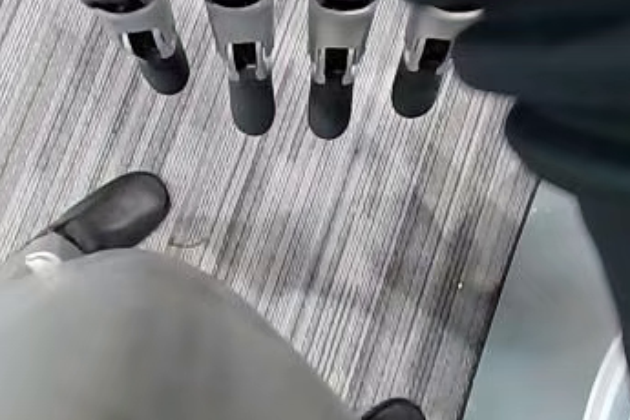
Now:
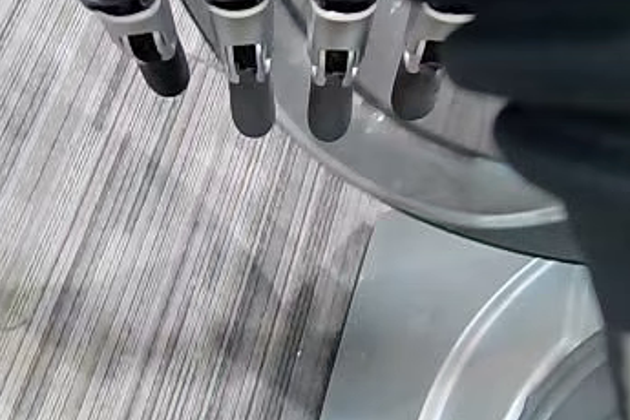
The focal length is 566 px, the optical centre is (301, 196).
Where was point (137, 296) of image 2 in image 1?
[301, 222]
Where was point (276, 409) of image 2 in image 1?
[435, 339]
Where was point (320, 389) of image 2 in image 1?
[482, 323]
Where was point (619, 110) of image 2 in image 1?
on the gripper
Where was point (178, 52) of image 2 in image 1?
on the gripper
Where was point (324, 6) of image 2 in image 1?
on the gripper
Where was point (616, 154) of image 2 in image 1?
on the gripper
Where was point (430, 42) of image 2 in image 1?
on the gripper
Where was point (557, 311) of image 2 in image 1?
out of view
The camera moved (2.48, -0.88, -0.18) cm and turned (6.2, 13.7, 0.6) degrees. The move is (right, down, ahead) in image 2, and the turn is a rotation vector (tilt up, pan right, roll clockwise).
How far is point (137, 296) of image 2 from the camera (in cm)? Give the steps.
Same point in image 1: (301, 222)
Lens distortion: small
Without the rotation = (301, 222) rotated by (-6.2, -13.7, -0.6) degrees = (163, 287)
Disparity in x = 163 - 137 = 26 px
Pixels from centre = 163 - 301 = -138 px
Depth = (focal length * move right - pixels from centre * move ahead) / disparity = (566 * 2.48 - (-138) * (-0.18)) / 26 = (1403.68 - 24.84) / 26 = 1378.84 / 26 = 53.0 cm
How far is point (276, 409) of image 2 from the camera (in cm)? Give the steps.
Same point in image 1: (435, 339)
Lens distortion: small
Without the rotation = (435, 339) rotated by (-6.2, -13.7, -0.6) degrees = (301, 401)
Disparity in x = 301 - 276 = 25 px
Pixels from centre = 301 - 301 = 0 px
Depth = (focal length * move right - pixels from centre * move ahead) / disparity = (566 * 2.48 - 0 * (-0.18)) / 25 = (1403.68 - 0) / 25 = 1403.68 / 25 = 56.1 cm
